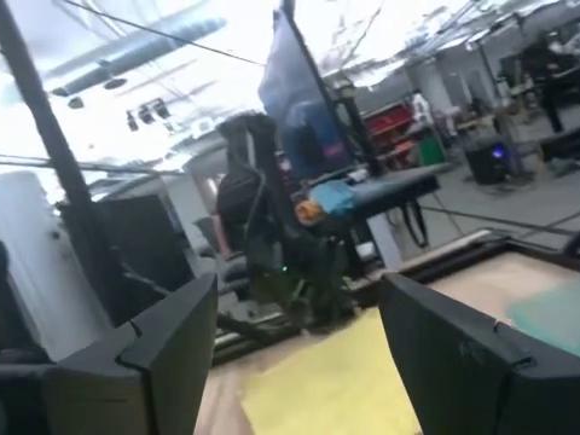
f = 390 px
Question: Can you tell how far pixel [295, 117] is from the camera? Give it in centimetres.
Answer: 129 centimetres

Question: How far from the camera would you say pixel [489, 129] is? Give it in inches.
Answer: 200 inches

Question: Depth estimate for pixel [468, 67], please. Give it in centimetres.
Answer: 504 centimetres

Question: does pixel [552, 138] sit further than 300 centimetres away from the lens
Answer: Yes

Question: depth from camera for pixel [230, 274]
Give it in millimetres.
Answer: 1174 millimetres

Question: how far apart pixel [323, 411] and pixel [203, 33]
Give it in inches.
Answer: 161 inches

